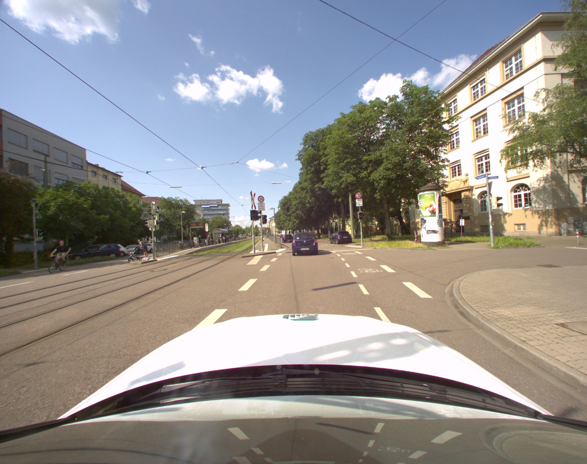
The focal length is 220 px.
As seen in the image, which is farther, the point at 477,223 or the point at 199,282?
the point at 477,223

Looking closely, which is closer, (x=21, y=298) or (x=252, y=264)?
(x=21, y=298)

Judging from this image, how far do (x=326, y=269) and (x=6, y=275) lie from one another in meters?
19.9

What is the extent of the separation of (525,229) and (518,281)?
21134 millimetres

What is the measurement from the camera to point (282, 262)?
11183mm

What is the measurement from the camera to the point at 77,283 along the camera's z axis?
831cm

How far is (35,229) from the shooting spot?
61.1ft

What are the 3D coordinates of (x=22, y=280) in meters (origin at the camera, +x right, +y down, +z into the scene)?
(-13.33, 2.39, 10.64)

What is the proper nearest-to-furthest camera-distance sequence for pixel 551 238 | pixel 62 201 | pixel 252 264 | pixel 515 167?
pixel 252 264 < pixel 551 238 < pixel 62 201 < pixel 515 167

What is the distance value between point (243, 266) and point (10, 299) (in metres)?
7.11

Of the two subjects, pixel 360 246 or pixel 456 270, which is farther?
pixel 360 246

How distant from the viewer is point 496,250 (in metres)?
11.8

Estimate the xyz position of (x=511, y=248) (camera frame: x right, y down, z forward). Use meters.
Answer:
(12.13, 1.00, 12.43)

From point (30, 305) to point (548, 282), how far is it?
42.0ft

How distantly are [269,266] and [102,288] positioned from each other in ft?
19.2

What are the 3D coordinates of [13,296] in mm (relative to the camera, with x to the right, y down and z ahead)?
(-8694, 1990, 6724)

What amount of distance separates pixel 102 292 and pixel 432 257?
43.2 ft

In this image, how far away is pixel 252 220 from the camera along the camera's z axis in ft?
52.0

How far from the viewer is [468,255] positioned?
11.0 m

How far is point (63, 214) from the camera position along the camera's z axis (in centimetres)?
1898

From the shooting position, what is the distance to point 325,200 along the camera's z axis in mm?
34305

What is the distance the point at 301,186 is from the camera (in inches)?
1138

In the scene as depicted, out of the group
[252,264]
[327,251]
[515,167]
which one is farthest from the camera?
[515,167]
